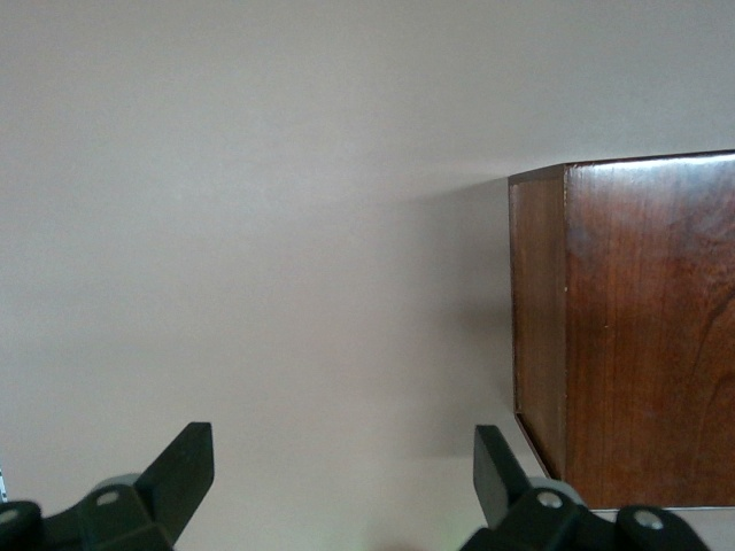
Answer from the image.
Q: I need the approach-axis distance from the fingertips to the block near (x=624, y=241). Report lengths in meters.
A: 0.240 m
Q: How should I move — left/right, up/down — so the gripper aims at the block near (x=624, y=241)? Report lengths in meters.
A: Right 0.237 m, then up 0.076 m
